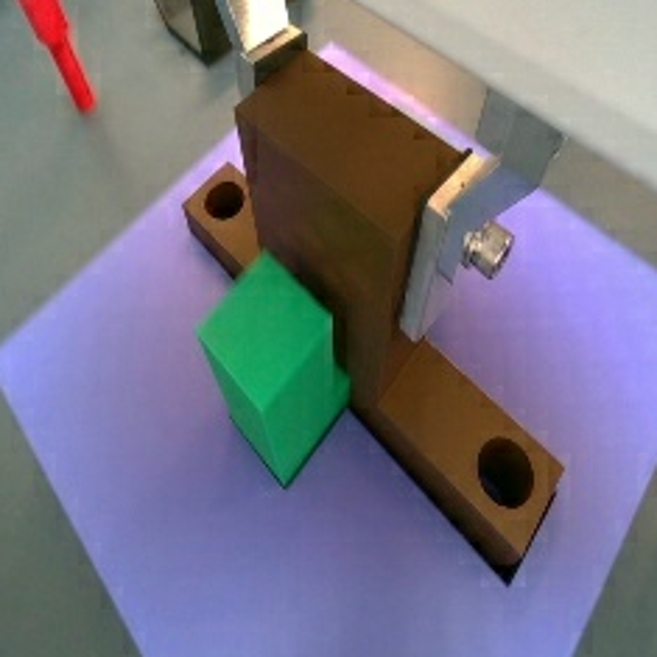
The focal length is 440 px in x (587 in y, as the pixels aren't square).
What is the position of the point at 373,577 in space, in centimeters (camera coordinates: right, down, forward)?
(1.6, 6.6, 15.5)

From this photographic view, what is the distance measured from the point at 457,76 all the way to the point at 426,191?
262 millimetres

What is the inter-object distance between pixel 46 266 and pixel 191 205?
5.41 inches

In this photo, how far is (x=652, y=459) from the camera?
0.169 meters

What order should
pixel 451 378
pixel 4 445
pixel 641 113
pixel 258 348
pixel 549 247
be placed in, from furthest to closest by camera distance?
pixel 4 445, pixel 549 247, pixel 451 378, pixel 258 348, pixel 641 113

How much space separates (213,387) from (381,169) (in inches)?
4.05

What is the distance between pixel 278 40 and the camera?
5.66 inches

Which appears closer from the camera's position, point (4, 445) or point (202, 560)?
point (202, 560)

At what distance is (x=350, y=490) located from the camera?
0.167 m

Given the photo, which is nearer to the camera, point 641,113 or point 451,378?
point 641,113

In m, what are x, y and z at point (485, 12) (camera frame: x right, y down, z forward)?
(0.022, -0.034, 0.063)

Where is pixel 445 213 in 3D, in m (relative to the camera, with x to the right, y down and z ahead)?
(0.029, -0.022, 0.110)

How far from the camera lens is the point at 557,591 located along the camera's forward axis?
0.152 m

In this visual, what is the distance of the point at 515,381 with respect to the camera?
0.183 meters

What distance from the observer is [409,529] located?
161 millimetres

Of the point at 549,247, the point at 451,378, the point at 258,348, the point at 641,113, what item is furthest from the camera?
the point at 549,247

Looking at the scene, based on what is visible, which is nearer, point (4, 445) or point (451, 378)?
point (451, 378)

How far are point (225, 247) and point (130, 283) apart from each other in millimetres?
48

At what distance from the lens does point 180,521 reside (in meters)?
0.164

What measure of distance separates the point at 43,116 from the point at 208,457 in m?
0.297

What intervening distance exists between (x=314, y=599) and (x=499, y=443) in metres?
0.084

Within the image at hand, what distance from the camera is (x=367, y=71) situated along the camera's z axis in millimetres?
263

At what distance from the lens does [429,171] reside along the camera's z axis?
123 millimetres
